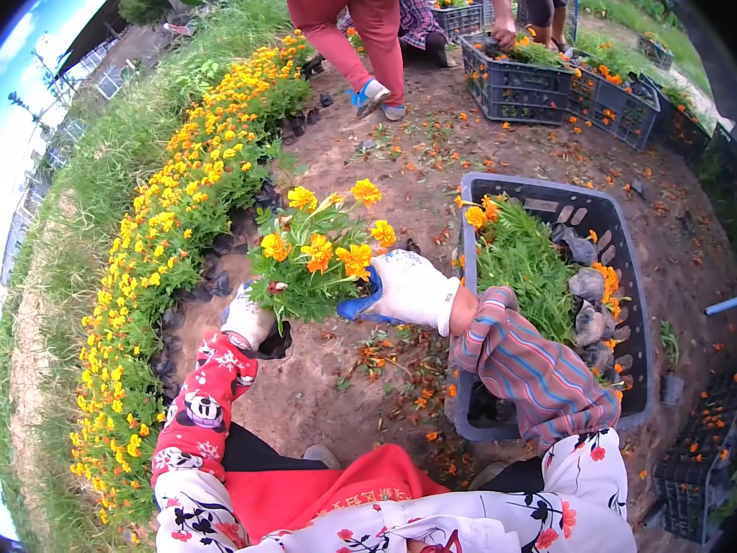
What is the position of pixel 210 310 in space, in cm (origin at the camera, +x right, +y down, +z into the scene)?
(-56.4, 11.7, 89.2)

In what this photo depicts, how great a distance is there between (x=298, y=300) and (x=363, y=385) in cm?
39.4

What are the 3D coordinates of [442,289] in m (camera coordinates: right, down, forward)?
(0.070, 0.012, 0.263)

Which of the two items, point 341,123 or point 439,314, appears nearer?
point 439,314

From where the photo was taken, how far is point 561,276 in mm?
414

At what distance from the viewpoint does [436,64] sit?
125.3 centimetres

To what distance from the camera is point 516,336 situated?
0.246 metres

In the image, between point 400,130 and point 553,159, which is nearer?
point 553,159

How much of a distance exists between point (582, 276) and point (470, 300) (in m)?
0.325

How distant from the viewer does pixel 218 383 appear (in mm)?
304

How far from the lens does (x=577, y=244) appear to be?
43.1cm

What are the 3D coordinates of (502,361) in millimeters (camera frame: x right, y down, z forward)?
(135, 83, 251)

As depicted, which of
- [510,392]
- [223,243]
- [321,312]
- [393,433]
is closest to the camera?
[510,392]

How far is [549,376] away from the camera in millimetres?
220

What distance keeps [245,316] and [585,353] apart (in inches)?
21.60

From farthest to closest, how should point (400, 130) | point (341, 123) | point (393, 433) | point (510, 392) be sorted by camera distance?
point (341, 123) > point (400, 130) > point (393, 433) > point (510, 392)

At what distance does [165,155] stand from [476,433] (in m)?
1.735

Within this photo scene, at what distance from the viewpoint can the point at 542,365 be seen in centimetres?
22.8

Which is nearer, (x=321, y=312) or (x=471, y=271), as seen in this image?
(x=321, y=312)

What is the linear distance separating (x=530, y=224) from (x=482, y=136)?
0.646 meters

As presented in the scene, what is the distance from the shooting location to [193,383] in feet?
0.976

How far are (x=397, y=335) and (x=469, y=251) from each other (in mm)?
319

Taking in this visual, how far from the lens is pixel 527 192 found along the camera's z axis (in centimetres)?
47.9
